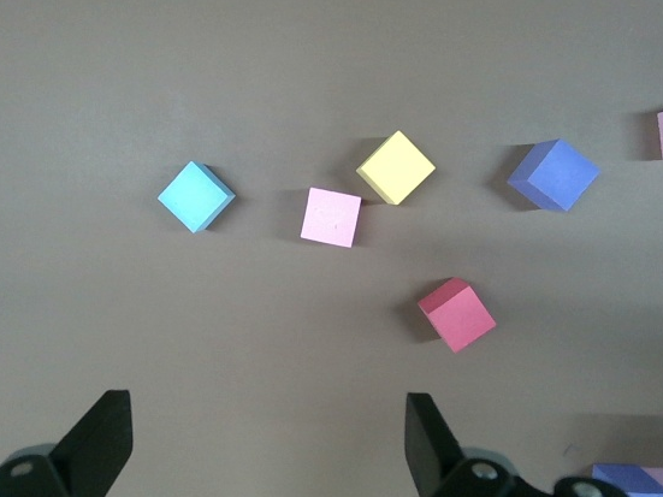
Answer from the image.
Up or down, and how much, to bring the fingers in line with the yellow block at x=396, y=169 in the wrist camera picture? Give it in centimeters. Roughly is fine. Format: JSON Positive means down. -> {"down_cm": -11}
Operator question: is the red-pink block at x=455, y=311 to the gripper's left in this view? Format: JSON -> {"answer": false}
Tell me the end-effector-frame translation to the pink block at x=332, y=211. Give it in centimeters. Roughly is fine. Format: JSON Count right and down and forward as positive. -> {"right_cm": 5, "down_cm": -7, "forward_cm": 38}
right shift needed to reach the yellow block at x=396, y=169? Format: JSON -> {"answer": true}
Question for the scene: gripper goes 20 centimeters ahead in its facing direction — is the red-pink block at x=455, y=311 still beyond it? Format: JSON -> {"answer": true}
